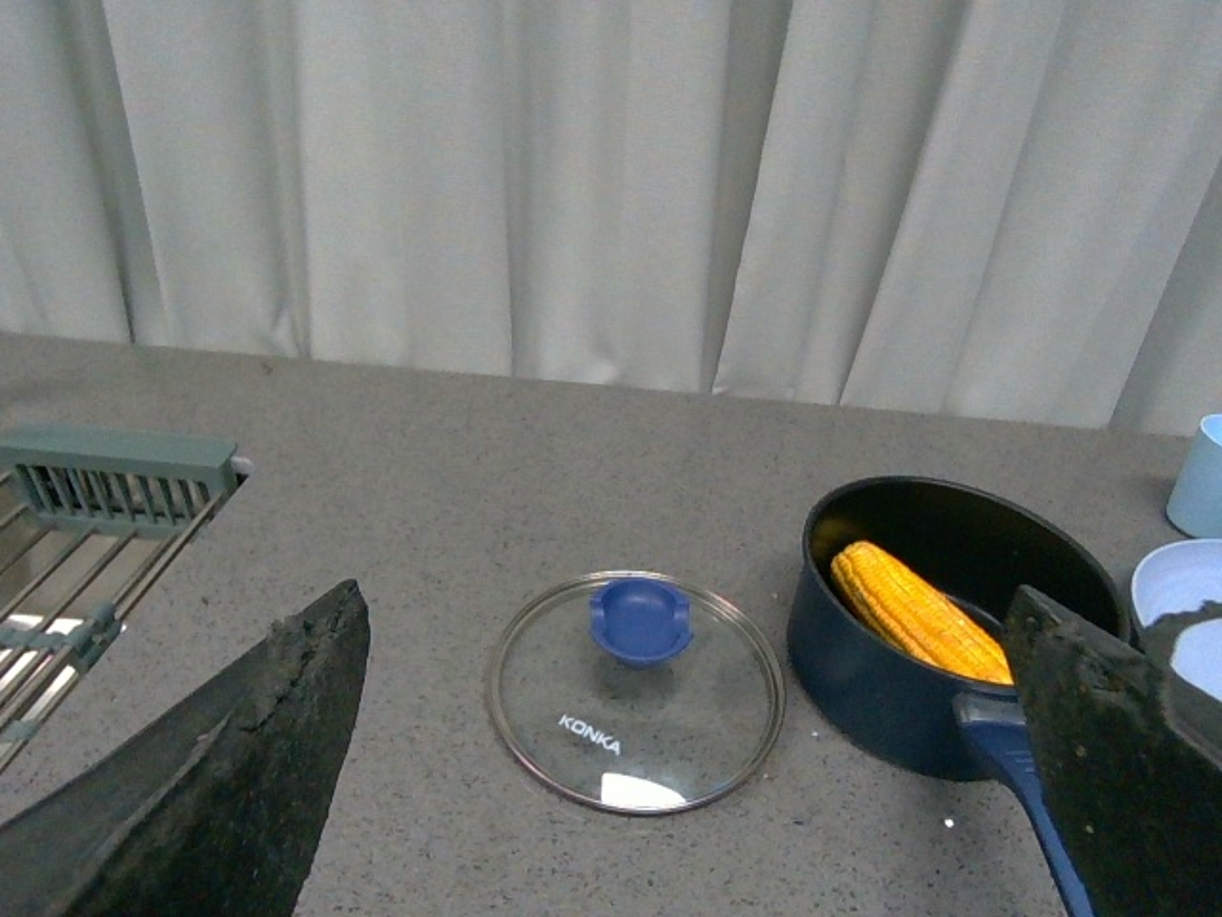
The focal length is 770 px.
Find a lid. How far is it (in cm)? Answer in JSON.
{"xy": [638, 688], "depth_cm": 43.9}
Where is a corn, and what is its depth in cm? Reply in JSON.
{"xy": [888, 597], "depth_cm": 42.9}
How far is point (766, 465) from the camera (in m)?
0.65
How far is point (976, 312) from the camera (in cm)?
68.8
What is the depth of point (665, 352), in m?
0.72
